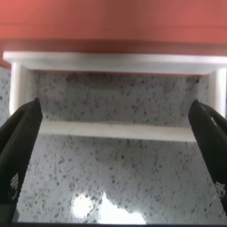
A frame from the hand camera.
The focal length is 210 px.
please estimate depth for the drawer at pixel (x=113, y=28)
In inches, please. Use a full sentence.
The drawer at pixel (x=113, y=28) is at a depth of 4 in.
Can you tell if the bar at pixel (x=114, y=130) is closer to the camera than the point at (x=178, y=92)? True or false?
true
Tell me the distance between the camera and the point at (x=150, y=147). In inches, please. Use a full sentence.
In camera coordinates, the point at (x=150, y=147) has a depth of 7 in.
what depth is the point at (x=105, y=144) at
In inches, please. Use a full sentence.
The z-distance from the camera to the point at (x=105, y=144) is 7 in.
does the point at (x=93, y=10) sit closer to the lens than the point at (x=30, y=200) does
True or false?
true
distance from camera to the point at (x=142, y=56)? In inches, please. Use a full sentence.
Looking through the camera, the point at (x=142, y=56) is about 5 in away.
